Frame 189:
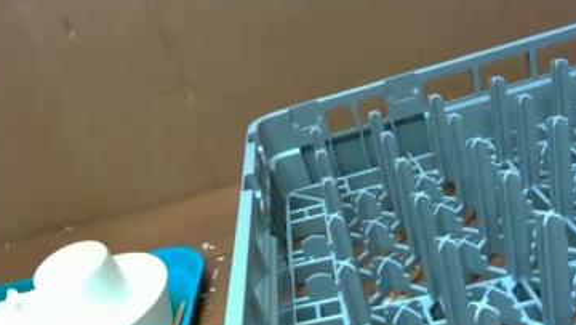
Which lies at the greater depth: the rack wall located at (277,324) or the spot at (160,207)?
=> spot at (160,207)
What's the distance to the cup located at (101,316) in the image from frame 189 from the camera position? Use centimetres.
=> 35.7
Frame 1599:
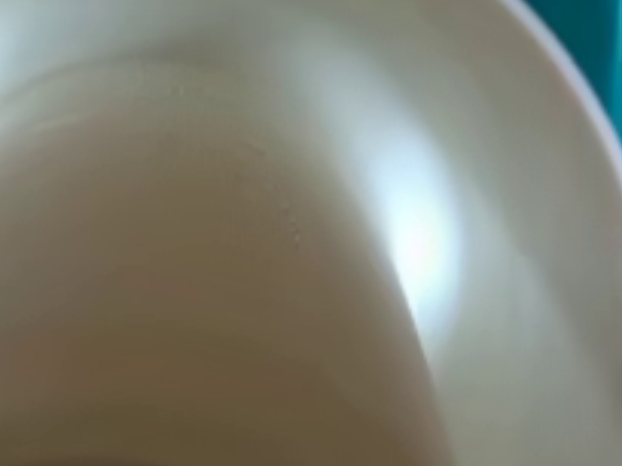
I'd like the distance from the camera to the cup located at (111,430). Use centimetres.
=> 6.2
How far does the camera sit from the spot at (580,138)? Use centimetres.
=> 10.5
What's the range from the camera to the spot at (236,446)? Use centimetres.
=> 6.4
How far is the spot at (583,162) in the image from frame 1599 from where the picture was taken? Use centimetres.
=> 10.6
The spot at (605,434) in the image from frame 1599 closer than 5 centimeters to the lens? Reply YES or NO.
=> NO
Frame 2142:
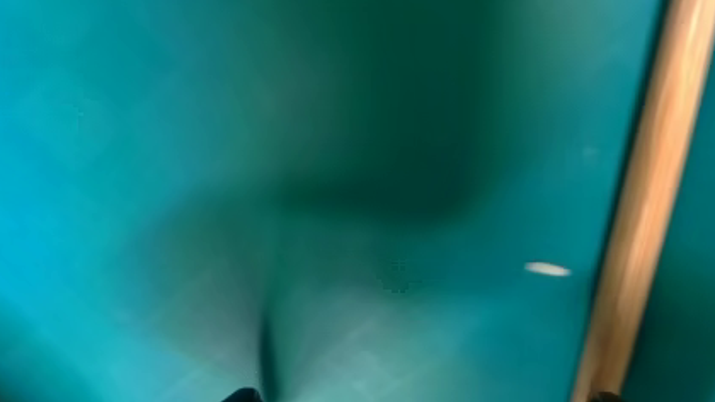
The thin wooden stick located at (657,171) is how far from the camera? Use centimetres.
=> 7.9
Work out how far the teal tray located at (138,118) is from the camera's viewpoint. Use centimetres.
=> 8.9
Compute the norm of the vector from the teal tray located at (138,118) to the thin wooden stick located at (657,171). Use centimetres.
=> 8.0
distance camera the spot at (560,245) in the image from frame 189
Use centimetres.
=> 27.5
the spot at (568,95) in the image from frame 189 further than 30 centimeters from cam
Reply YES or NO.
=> YES
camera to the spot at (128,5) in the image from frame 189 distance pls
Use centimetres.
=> 56.4
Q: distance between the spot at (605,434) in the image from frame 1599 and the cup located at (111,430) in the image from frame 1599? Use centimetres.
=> 6.6
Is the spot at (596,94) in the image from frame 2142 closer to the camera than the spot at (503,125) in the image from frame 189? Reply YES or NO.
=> YES
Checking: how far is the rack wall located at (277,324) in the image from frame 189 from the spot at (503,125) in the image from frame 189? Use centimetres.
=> 28.7
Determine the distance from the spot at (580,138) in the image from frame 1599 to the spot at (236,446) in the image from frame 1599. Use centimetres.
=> 5.6
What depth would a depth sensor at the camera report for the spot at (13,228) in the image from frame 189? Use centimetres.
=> 68.0
